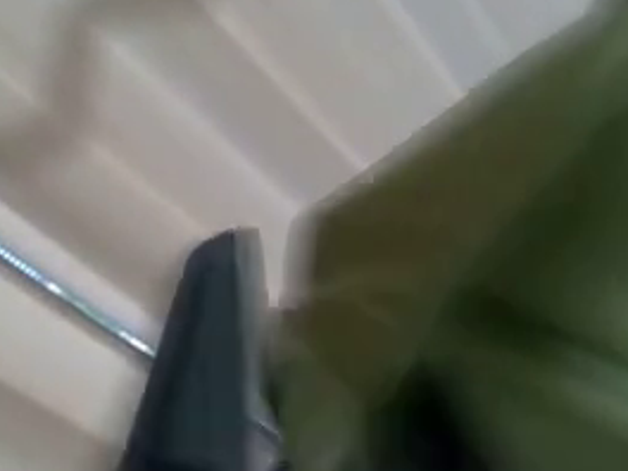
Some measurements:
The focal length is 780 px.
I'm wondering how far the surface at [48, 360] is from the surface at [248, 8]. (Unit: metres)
0.369 m.
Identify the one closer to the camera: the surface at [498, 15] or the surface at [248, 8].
The surface at [248, 8].
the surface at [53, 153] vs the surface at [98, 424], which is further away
The surface at [98, 424].
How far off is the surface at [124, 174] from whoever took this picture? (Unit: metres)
0.706 m.
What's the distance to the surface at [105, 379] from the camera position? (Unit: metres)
0.750 m.
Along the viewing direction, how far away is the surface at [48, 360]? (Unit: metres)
0.710 m.
